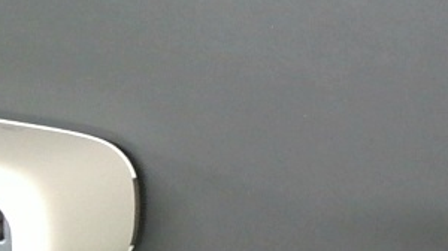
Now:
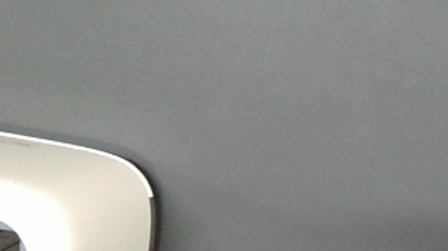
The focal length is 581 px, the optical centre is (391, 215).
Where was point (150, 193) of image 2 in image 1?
[133, 174]
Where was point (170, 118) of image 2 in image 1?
[151, 101]
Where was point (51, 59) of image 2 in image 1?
[34, 45]
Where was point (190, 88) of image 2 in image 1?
[169, 72]
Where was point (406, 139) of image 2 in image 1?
[380, 118]
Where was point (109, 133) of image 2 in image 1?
[92, 117]
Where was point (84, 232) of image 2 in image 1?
[66, 210]
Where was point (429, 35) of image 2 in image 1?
[399, 15]
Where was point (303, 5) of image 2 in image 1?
out of view
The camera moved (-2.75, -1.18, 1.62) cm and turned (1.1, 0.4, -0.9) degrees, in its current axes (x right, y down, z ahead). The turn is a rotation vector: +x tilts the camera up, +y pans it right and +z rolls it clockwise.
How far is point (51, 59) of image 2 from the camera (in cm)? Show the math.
Match in image 1: (34, 45)
Lens distortion: too large to triangulate
Depth: about 52.2 cm
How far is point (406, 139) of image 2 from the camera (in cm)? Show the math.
Match in image 1: (380, 118)
Lens distortion: small
Without the rotation = (380, 118) rotated by (-1.1, -0.4, 0.9) degrees = (377, 129)
Parallax in x = 377 - 406 = -29 px
Pixels from centre = 377 - 391 = -14 px
Depth = (focal length * move right - pixels from centre * move ahead) / parallax = (581 * (-2.75) - (-14) * 1.62) / (-29) = (-1597.75 - (-22.68)) / (-29) = -1575.07 / (-29) = 54.3 cm
